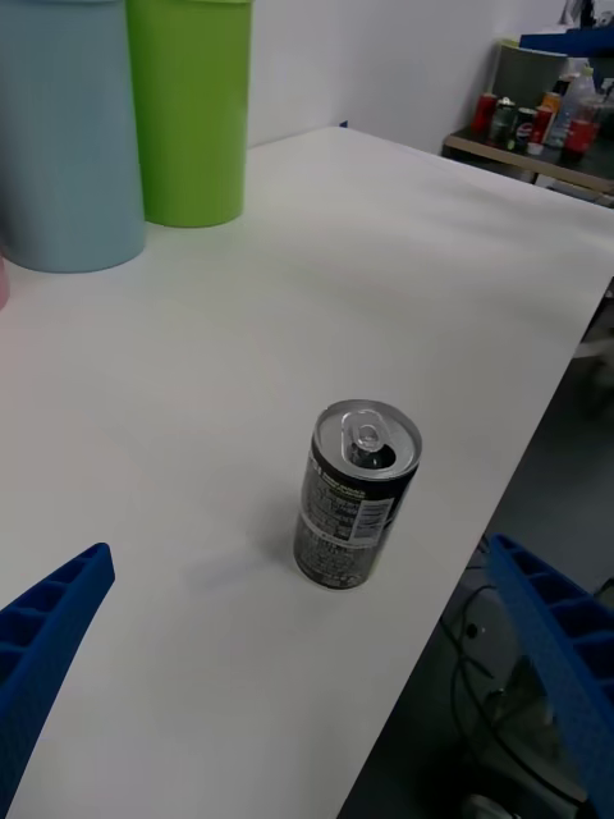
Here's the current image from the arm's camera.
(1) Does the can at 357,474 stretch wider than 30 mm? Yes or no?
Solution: yes
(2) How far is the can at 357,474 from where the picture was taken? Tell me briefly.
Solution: In this image, the depth of the can at 357,474 is roughly 225 mm.
